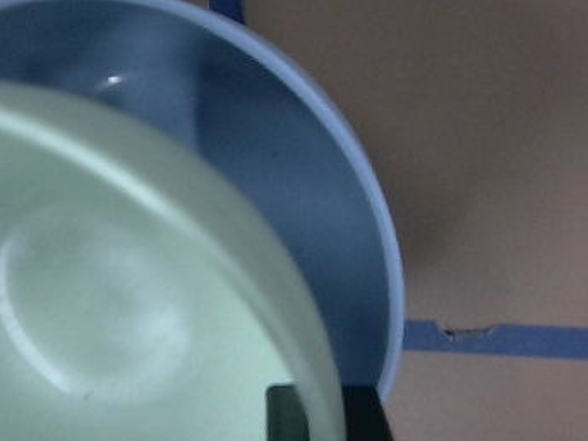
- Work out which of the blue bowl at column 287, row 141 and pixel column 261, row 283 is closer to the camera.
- It looks like pixel column 261, row 283 is nearer.
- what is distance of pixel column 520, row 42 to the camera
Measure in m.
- 0.201 m from the camera.
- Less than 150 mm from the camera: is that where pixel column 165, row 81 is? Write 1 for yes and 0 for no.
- 0
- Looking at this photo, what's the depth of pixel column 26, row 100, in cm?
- Roughly 14.6 cm from the viewpoint.
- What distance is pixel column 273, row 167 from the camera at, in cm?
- 22.1 cm.
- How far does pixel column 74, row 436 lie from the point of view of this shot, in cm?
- It's about 20.0 cm away.
